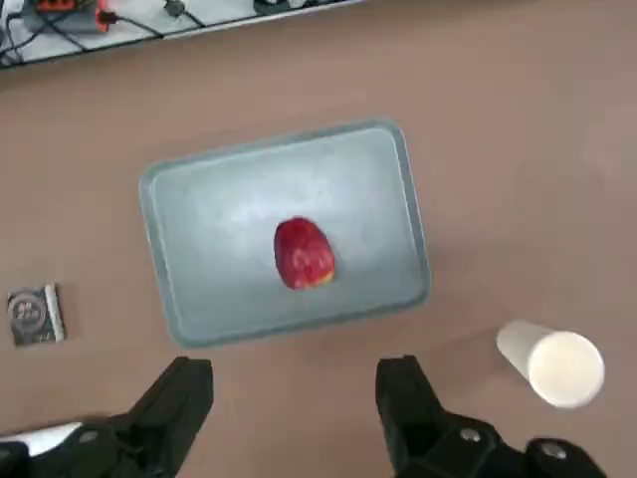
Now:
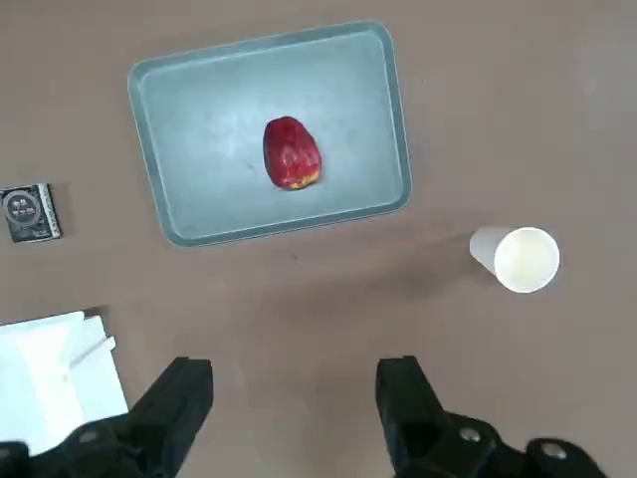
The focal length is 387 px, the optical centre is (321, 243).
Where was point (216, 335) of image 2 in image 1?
[225, 443]
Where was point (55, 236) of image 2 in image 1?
[59, 339]
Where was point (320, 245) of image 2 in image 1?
[336, 345]
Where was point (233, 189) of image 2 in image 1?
[244, 288]
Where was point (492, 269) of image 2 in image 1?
[525, 374]
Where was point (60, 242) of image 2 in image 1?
[64, 345]
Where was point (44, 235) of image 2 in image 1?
[47, 339]
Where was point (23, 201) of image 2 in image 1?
[29, 305]
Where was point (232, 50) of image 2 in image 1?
[243, 150]
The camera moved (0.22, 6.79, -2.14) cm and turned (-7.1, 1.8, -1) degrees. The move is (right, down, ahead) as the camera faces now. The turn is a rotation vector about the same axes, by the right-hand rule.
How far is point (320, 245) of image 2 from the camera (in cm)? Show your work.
Same point in image 1: (336, 345)
Lens distortion: small
Without the rotation = (336, 345) rotated by (7.1, -1.8, 1) degrees = (322, 295)
Parallax in y = 295 - 245 = 50 px
Pixels from centre = 295 - 243 = 52 px
Depth = (focal length * move down - pixels from centre * move ahead) / parallax = (387 * 6.79 - 52 * (-2.14)) / 50 = (2627.73 - (-111.28)) / 50 = 2739.01 / 50 = 54.8 cm
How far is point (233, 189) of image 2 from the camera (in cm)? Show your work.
Same point in image 1: (244, 288)
Lens distortion: small
Without the rotation = (244, 288) rotated by (7.1, -1.8, 1) degrees = (231, 239)
Parallax in y = 239 - 189 = 50 px
Pixels from centre = 239 - 243 = -4 px
Depth = (focal length * move down - pixels from centre * move ahead) / parallax = (387 * 6.79 - (-4) * (-2.14)) / 50 = (2627.73 - 8.56) / 50 = 2619.17 / 50 = 52.4 cm
